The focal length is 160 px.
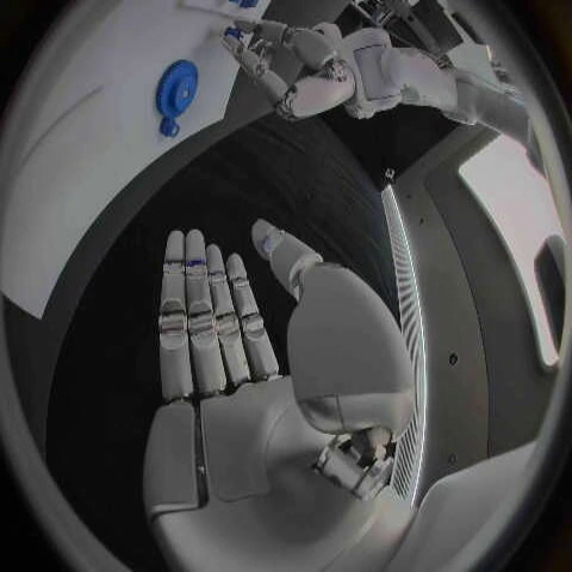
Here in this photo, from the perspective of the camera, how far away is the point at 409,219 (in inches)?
75.59

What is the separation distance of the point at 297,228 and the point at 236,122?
0.723 meters

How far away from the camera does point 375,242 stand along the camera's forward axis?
1689 mm

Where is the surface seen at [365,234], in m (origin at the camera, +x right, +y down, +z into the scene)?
(0.915, -0.444, 1.566)

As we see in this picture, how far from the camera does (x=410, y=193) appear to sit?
2.007 m

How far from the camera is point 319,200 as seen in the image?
4.026 ft

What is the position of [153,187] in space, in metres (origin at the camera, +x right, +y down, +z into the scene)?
(-0.198, -0.121, 0.184)

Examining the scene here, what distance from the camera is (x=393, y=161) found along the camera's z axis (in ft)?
7.227

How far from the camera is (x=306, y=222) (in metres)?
1.056

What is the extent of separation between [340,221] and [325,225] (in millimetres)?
249

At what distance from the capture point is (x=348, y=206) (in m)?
1.511

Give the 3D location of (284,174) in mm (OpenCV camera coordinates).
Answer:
(25, -653, 1075)

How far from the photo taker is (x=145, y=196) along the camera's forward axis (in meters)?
0.177

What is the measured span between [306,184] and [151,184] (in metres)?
1.221

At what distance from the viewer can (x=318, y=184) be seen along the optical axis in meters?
1.302

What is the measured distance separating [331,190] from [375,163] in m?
1.945

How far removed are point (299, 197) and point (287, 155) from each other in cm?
37.5

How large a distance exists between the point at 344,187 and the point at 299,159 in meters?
0.664
